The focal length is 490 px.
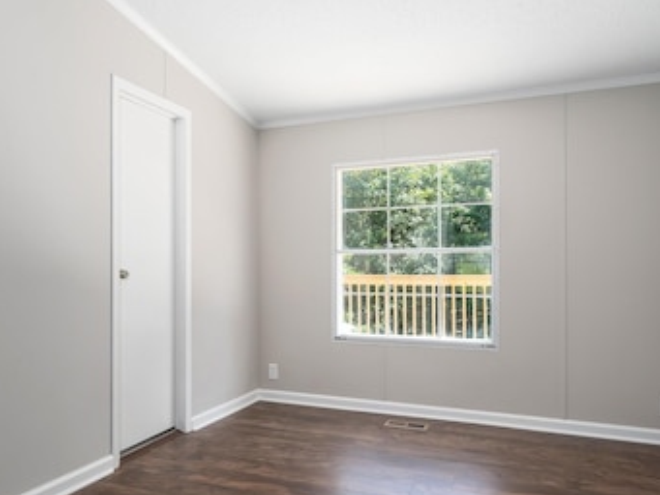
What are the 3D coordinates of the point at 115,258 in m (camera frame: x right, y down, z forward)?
(-1.22, 0.07, 2.72)

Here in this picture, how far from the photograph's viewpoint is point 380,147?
168 inches

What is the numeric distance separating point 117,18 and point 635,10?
2.87 meters

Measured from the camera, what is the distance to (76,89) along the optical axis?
2537 mm

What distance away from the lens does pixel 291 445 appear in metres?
3.17

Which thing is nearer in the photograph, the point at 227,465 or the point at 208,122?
the point at 227,465

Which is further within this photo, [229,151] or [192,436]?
[229,151]

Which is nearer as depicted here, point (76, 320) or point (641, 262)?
point (76, 320)

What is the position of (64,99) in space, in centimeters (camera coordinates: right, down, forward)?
(-134, -73, 246)

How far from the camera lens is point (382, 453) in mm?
3059

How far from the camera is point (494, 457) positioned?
3029mm

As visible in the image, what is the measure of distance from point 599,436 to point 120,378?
325 centimetres

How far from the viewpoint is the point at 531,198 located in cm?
382

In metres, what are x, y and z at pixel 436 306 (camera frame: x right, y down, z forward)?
(0.85, 0.50, 4.07)

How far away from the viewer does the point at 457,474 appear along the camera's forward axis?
2737mm

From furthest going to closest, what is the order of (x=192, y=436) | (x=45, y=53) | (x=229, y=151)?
(x=229, y=151) > (x=192, y=436) > (x=45, y=53)

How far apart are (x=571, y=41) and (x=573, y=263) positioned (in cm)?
148

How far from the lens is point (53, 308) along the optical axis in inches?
91.7

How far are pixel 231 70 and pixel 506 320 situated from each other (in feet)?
9.02

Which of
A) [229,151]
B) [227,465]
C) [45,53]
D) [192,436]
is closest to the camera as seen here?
[45,53]

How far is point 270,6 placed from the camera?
285 cm

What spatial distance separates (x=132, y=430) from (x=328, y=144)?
110 inches

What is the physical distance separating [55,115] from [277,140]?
2347 millimetres
